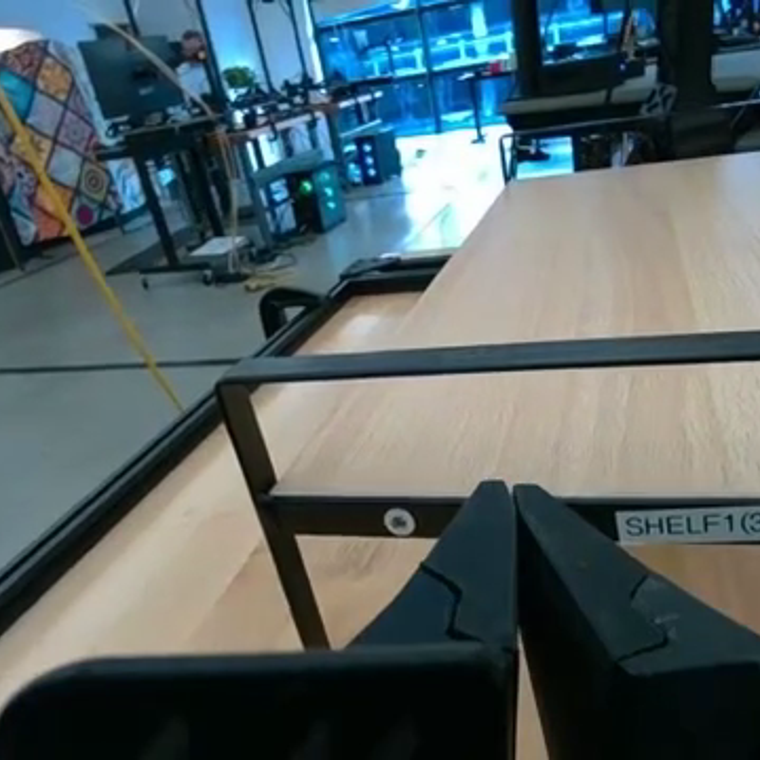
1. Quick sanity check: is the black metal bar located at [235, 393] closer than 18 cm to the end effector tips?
Yes.
